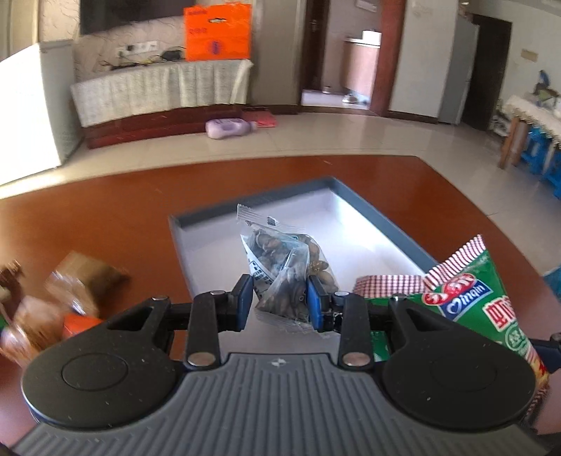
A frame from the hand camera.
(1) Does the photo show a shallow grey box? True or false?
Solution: true
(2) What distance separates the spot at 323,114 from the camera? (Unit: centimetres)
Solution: 228 cm
